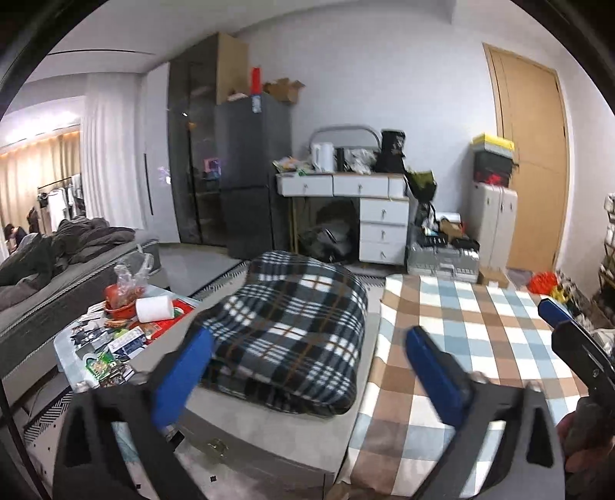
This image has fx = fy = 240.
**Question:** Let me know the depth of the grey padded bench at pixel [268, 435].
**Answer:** I'd estimate 241 millimetres.

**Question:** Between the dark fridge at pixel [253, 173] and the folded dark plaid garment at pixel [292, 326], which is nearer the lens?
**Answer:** Closer: the folded dark plaid garment

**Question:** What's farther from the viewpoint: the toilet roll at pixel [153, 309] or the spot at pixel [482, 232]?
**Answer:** The farther one is the spot at pixel [482, 232].

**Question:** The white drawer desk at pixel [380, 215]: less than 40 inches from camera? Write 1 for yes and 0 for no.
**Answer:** 0

